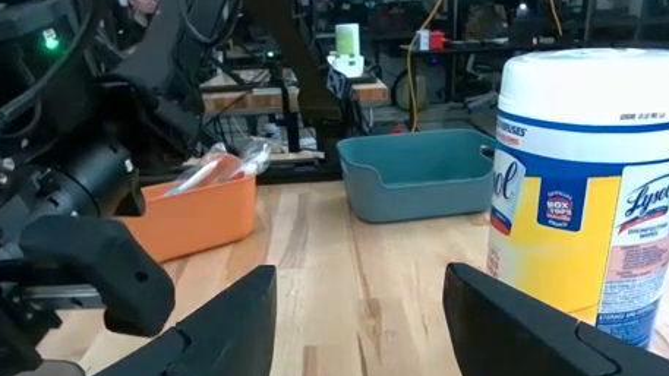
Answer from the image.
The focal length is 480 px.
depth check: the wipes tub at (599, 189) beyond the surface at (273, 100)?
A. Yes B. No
B
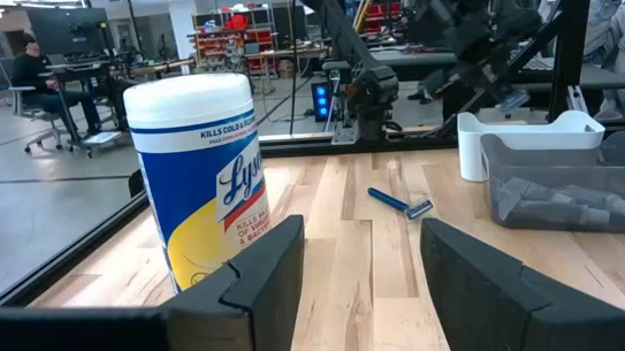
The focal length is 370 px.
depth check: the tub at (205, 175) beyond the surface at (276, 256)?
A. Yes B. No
A
